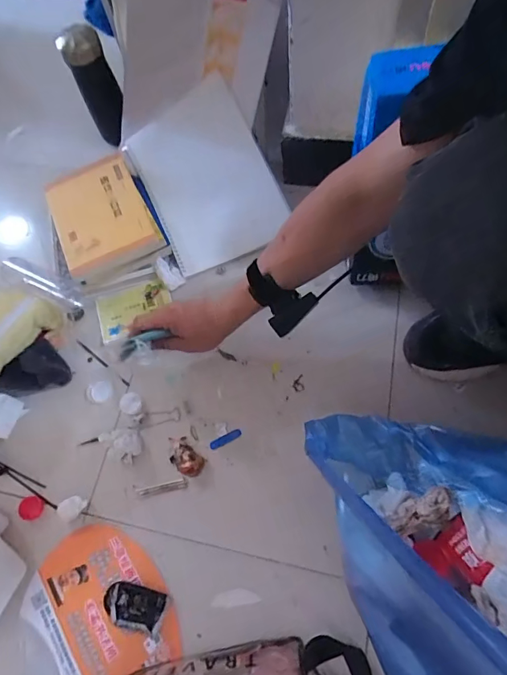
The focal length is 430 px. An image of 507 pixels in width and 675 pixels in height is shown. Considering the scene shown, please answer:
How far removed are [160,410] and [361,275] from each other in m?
0.357

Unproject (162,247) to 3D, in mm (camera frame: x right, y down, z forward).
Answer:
(-144, -143, 675)

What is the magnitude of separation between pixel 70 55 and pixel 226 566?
0.762 m

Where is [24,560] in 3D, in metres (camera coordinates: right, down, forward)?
(-0.296, 0.288, 0.551)

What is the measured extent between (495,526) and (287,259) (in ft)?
1.094

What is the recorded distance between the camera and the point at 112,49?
2.809 feet

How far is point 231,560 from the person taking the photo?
54.9 centimetres

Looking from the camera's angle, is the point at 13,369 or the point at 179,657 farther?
the point at 13,369

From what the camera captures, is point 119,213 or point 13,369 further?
point 119,213

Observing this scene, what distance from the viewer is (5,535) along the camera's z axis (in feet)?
1.843

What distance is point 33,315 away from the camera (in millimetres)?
618

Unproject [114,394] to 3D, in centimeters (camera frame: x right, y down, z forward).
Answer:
(-20.5, 8.5, 63.3)

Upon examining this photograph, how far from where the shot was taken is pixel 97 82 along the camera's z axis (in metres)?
0.695

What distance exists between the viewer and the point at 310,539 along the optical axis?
553 mm

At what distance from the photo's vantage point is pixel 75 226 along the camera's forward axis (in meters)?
0.662

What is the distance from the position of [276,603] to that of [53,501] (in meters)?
0.327

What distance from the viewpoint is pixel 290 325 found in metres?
0.563

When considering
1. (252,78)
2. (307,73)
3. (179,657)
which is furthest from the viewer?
(252,78)

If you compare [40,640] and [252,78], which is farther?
[252,78]

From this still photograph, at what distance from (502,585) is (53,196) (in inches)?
29.58

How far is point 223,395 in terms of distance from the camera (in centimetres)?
63.0

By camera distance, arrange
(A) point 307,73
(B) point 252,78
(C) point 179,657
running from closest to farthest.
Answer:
(C) point 179,657
(A) point 307,73
(B) point 252,78

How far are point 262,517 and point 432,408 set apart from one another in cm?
27.7
